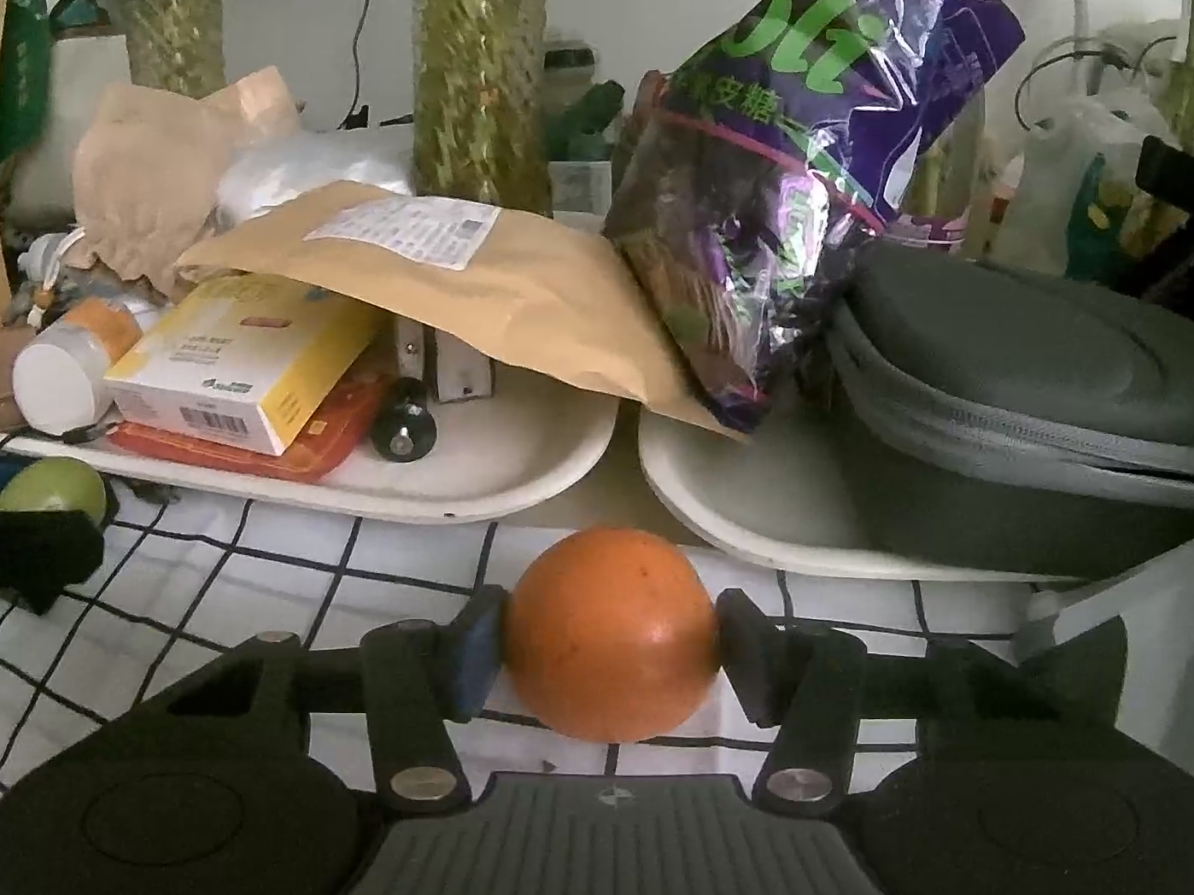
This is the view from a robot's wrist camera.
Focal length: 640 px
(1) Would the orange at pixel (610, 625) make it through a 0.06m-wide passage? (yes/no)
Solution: yes
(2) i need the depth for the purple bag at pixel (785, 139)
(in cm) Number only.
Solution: 19.3
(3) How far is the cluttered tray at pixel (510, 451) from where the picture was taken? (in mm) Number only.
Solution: 232
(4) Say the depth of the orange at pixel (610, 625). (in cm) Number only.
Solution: 11.6
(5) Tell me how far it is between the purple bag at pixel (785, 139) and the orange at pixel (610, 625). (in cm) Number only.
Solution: 16.7
